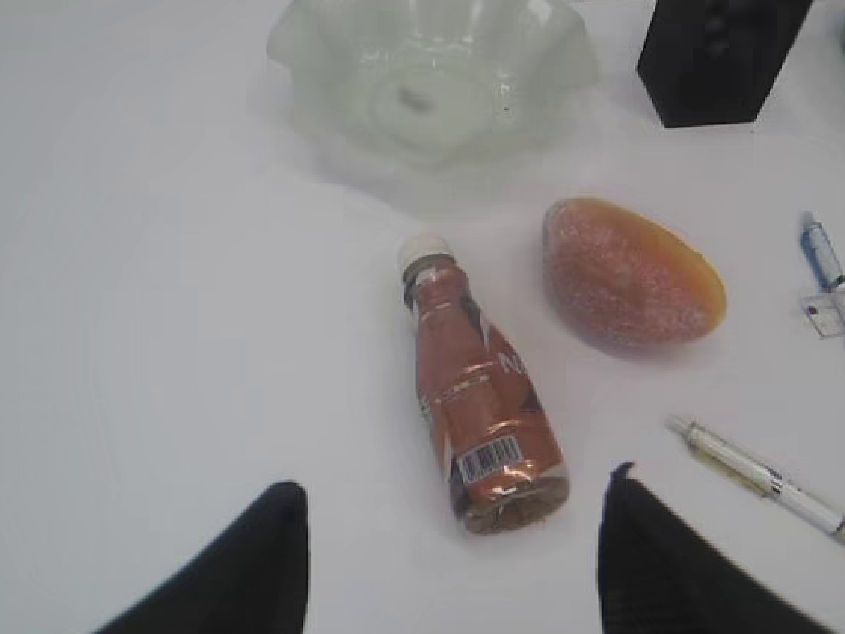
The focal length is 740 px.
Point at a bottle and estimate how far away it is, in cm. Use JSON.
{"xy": [497, 452], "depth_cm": 32.9}
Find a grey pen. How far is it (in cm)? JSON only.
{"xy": [817, 242], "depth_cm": 47.4}
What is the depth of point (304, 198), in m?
0.48
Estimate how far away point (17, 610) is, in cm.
33.4
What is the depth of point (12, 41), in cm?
54.6
